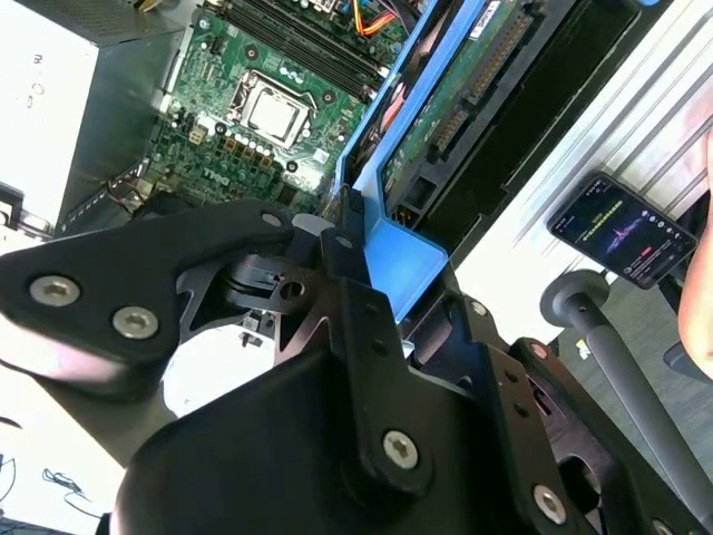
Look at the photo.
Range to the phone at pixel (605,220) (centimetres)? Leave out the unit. 46.5
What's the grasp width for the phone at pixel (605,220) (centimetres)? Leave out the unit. 8.0
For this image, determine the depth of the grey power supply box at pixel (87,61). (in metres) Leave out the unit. 0.252
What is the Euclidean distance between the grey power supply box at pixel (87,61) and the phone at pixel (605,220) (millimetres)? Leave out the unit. 477
